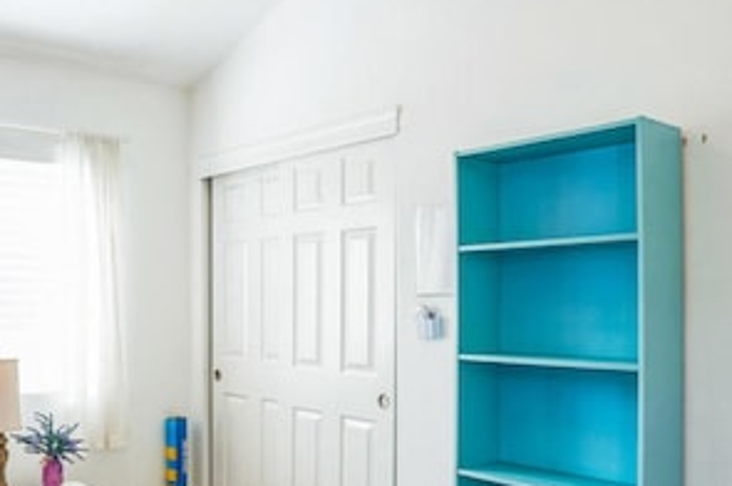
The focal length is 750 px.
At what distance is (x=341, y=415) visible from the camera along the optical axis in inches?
130

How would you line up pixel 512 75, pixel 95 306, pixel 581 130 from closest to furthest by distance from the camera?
pixel 581 130 → pixel 512 75 → pixel 95 306

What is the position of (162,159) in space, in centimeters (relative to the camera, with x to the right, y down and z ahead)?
(-109, -45, 392)

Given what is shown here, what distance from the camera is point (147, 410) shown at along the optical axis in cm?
373

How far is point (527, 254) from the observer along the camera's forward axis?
278cm

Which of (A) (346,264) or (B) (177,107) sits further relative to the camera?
(B) (177,107)

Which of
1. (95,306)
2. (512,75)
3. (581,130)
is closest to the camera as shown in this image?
(581,130)

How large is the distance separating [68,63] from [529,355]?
2513mm

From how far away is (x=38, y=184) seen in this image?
11.2 ft

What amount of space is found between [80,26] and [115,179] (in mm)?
729

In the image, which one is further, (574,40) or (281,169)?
(281,169)

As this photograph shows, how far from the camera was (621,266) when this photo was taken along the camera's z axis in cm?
257

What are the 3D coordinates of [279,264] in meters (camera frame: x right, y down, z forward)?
(-0.43, 0.10, 3.63)

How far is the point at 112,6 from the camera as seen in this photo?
3255mm

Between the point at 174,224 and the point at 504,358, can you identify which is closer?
the point at 504,358

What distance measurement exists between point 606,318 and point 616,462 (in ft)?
1.47

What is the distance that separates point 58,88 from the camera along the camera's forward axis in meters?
3.54

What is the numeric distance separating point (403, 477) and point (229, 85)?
2106mm

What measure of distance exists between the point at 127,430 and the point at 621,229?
2.40 metres

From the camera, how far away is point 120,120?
3767 millimetres

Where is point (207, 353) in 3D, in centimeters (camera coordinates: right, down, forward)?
(-85, 59, 392)

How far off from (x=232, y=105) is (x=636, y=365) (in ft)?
7.73

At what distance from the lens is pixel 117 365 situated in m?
3.52
